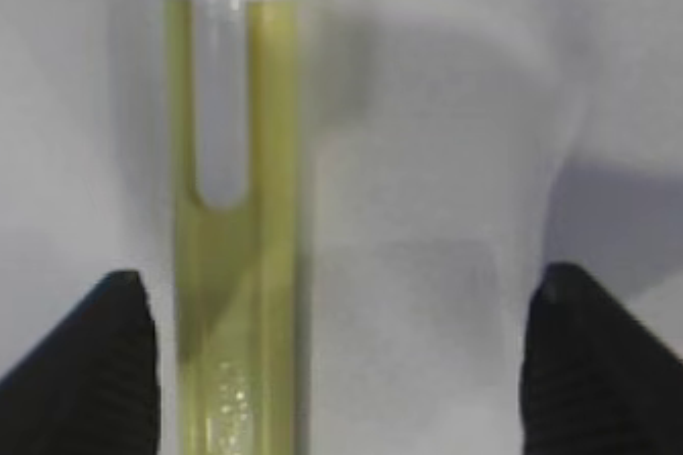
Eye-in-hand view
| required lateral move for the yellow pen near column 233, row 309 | Left. |
